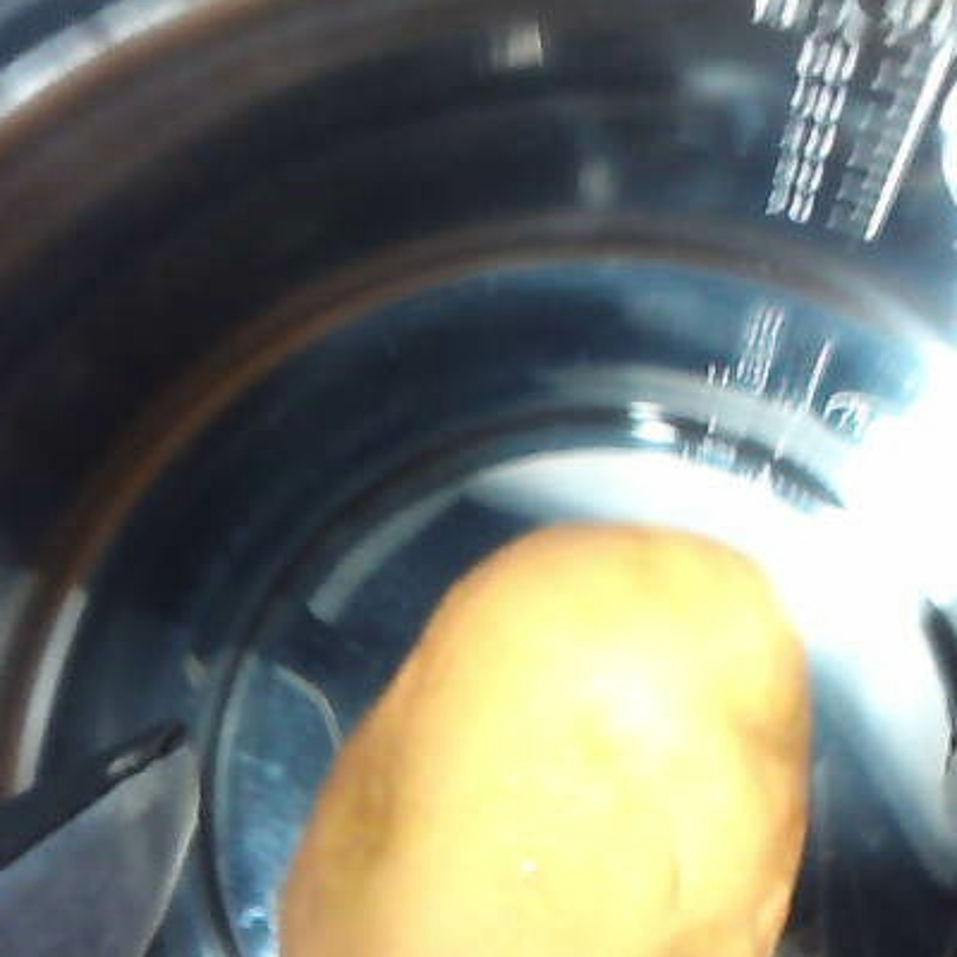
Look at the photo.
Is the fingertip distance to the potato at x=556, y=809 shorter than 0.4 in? No.
